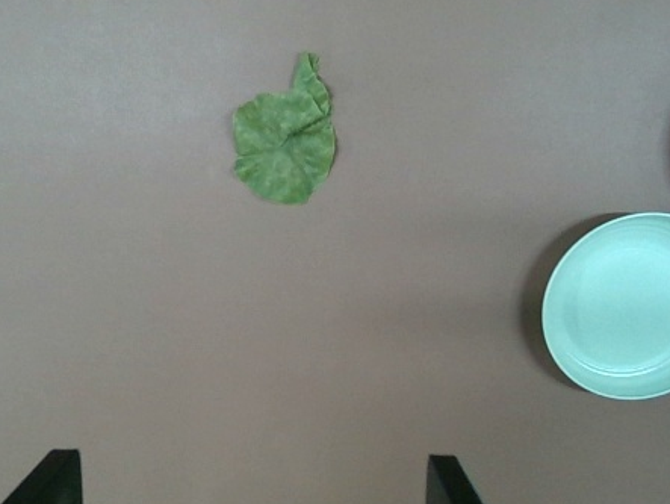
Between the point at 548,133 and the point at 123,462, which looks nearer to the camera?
the point at 548,133

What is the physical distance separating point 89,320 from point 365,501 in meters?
0.373

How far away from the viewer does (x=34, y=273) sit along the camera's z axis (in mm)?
611

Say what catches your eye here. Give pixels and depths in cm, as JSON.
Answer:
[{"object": "dark green lettuce", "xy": [285, 147], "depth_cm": 59.0}, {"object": "mint plate", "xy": [643, 306], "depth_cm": 62.8}]

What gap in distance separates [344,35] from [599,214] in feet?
1.040

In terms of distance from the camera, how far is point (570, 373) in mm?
624

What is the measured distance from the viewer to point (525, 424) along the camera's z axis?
0.660 meters

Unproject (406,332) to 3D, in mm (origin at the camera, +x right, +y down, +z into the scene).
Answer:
(75, 86, 636)

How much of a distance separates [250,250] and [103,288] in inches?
6.52

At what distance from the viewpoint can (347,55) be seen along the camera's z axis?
58.3 centimetres

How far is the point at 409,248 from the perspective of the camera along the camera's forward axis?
620mm

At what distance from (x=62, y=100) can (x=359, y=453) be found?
495 mm

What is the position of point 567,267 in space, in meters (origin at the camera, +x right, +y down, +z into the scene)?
(0.236, 0.016, 0.613)

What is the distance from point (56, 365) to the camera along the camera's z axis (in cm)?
63.0

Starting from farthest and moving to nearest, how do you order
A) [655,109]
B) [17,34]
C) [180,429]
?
[180,429] → [655,109] → [17,34]

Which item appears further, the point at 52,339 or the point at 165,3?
the point at 52,339

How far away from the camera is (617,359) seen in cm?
63.7

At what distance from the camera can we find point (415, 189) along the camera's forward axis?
609 mm
